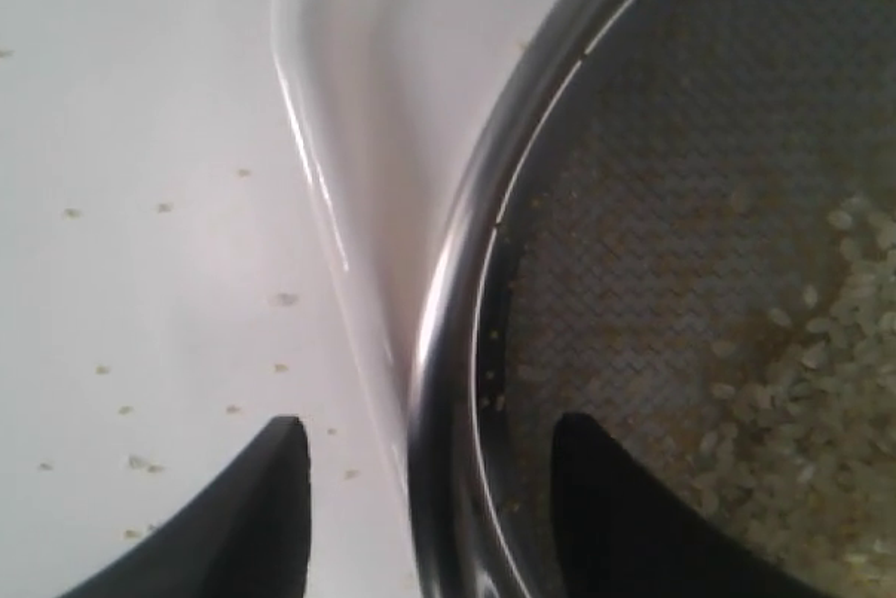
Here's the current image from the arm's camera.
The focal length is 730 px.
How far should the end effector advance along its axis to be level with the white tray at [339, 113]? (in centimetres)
4.7 cm
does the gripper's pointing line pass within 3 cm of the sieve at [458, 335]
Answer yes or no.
yes
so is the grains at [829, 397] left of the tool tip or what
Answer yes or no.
no
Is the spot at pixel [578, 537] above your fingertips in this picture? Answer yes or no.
no
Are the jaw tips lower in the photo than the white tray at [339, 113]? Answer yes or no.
yes
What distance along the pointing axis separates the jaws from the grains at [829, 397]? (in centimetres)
2.0 cm
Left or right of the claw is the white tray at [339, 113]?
left
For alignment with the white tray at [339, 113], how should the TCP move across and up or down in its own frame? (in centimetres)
left: 1.7 cm, up: 5.0 cm
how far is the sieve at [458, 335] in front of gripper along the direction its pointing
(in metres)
0.022 m
